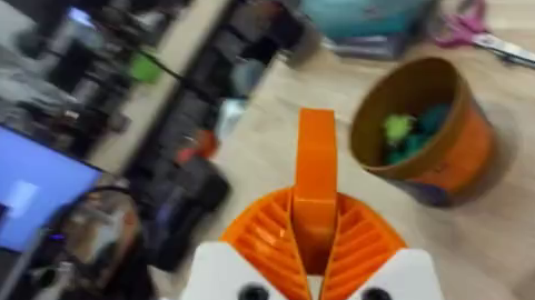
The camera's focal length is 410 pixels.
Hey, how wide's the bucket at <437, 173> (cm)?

15.8

